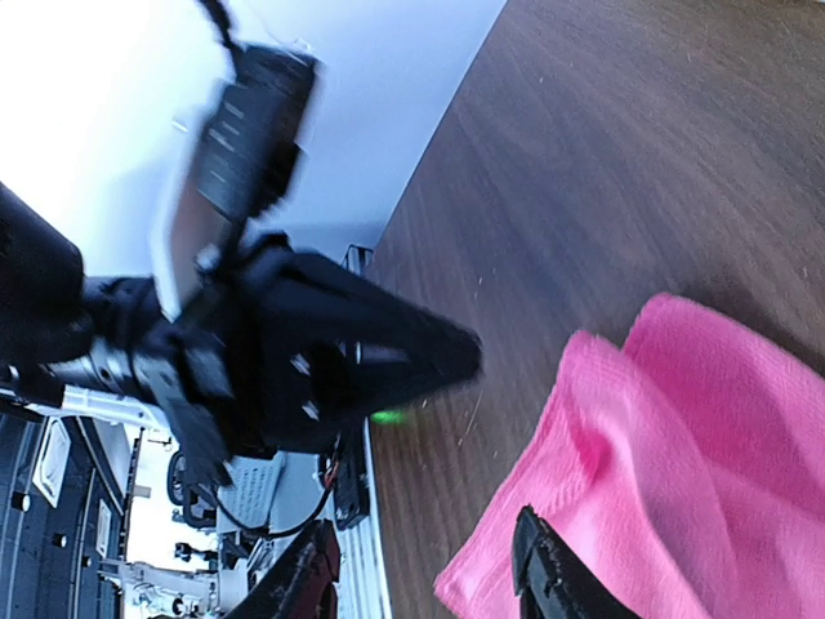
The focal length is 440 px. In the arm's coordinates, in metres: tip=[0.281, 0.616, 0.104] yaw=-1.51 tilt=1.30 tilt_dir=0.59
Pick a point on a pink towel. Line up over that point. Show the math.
Pink towel: pixel (672, 461)
Where the gripper would land: (625, 526)
Offset right in the image: about 0.027 m
Offset up in the image: about 0.016 m
Image right, in the arm's axes = (cos(yaw), sin(yaw)) = (cos(-1.51), sin(-1.51)) = (0.061, -0.998)
Image up, in the arm's axes = (-sin(yaw), cos(yaw)) = (0.998, 0.061)
Move = offset right * image right + offset up * image up = 0.027 * (0.061, -0.998) + 0.016 * (0.998, 0.061) = (0.018, -0.026) m
Target = tip + move = (0.281, 0.616) + (0.018, -0.026) = (0.299, 0.590) m
Length of the move = sqrt(0.018^2 + (-0.026)^2) = 0.032 m
Already lined up (within 0.02 m)? 0.032 >= 0.02, so no
